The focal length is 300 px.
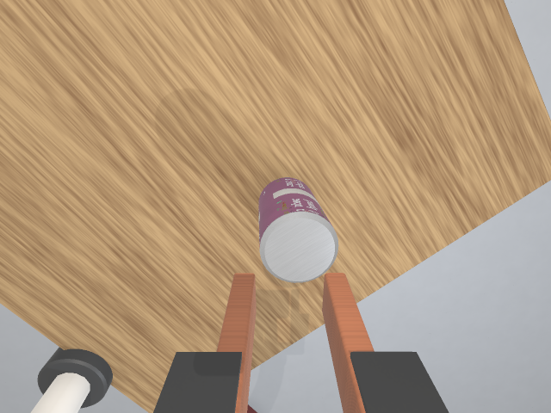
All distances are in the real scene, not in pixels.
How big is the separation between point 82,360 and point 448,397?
5.442 ft

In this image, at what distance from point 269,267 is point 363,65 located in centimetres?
23.0

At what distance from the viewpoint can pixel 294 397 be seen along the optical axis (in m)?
1.372

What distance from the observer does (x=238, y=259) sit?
0.382 metres

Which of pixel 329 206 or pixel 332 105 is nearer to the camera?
pixel 332 105

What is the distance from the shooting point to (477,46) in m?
0.316

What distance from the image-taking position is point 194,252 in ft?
1.229

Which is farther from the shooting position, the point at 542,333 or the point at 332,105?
the point at 542,333

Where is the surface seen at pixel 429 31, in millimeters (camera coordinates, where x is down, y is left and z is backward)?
(-180, -158, -308)

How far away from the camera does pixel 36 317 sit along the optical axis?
392 mm

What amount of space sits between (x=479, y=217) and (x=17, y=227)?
0.563 metres

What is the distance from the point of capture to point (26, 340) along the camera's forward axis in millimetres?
1181

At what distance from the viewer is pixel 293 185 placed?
31.3cm

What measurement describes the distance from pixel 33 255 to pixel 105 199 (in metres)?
0.119

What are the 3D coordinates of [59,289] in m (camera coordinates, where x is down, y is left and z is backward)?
(0.105, 0.273, -0.380)

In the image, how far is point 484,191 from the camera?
1.219ft

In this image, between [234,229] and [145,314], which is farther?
[145,314]
